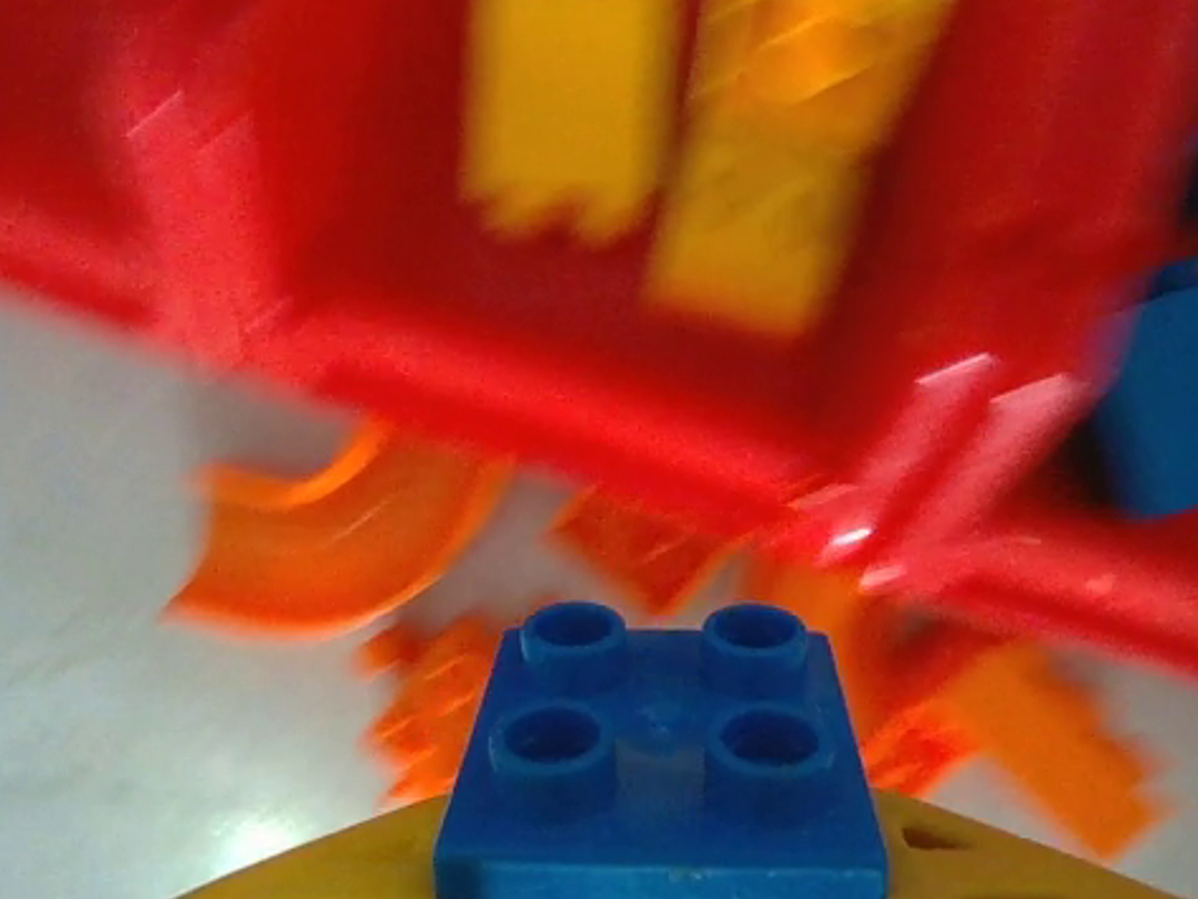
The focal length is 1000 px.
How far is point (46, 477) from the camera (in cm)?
22.2
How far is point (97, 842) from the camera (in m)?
0.230
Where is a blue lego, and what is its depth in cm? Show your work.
Pixel: (664, 854)
Opposite edges: (436, 842), (882, 842)
Apparent span = 882 − 436 = 446 px
Real span ≈ 2.9 cm
Depth = focal length × real span / apparent span = 1000 × 2.9 / 446 = 6.5 cm
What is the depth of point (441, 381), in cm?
17.8
